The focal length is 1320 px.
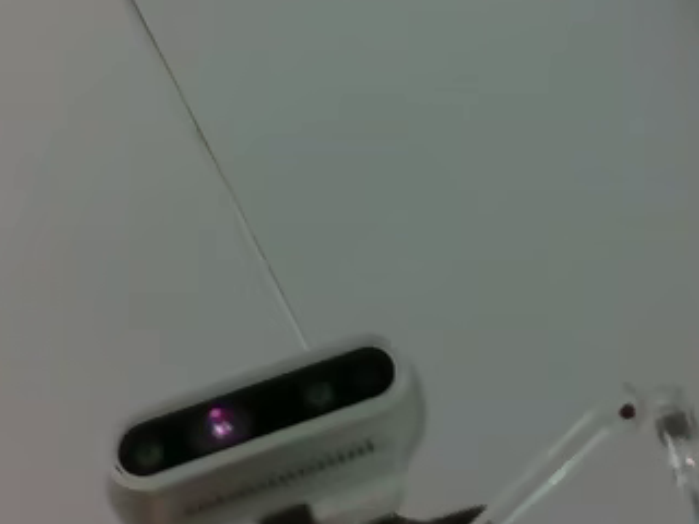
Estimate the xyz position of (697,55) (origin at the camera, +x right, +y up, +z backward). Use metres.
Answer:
(0.237, 0.140, -0.886)

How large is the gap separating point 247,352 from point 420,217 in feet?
0.463

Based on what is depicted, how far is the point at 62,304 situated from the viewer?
0.839 meters

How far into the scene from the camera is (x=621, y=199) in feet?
2.846

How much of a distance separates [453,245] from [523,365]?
0.295 feet

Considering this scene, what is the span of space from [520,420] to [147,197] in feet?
0.911

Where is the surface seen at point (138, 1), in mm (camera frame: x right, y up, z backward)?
(-138, 171, -873)

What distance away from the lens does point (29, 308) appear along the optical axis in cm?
83.7

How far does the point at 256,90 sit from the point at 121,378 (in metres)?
0.205

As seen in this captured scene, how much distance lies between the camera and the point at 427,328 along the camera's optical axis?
84.8 cm

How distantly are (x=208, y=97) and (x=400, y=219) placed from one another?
149 mm

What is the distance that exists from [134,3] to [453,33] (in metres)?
0.211

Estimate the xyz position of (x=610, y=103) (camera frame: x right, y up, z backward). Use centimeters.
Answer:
(17.5, 10.6, -87.7)

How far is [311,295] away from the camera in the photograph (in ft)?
2.782

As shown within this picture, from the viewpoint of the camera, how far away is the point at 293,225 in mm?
855

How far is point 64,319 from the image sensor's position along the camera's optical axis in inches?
32.96

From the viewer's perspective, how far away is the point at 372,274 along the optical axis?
852 millimetres

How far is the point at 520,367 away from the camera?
2.777ft
